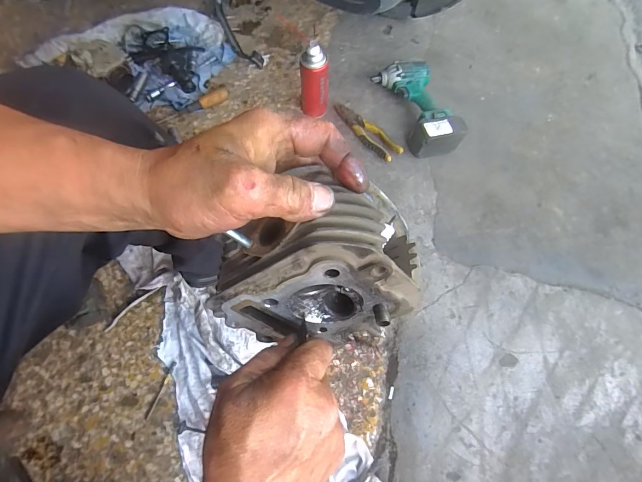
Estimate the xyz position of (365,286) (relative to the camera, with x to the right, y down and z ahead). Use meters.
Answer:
(0.029, 0.029, 0.231)

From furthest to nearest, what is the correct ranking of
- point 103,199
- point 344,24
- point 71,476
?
point 344,24 > point 71,476 > point 103,199

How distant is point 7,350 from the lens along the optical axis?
289 millimetres

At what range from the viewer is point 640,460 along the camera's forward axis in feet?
2.249

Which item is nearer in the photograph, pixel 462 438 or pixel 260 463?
pixel 260 463

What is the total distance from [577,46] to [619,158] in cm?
37.6

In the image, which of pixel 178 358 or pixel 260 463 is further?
pixel 178 358

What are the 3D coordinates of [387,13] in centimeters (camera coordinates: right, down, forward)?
(17.2, -58.6, 93.1)

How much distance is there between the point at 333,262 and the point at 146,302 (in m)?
0.583

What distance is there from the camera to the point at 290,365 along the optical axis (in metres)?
0.230

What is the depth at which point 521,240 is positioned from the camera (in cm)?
79.2

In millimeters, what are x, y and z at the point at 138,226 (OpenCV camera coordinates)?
(-116, -9, 230)

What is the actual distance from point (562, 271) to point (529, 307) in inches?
5.10

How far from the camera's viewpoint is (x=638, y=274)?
814 millimetres

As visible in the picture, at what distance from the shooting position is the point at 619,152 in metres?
0.946

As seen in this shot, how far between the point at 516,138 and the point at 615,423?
0.640 metres

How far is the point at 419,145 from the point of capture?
2.525ft

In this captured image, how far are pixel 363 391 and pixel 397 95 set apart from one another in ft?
2.154

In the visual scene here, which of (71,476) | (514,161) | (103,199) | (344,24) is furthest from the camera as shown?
(344,24)

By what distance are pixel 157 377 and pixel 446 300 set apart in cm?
54.6

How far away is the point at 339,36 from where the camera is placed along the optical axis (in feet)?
3.096

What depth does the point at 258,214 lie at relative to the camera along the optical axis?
7.67 inches
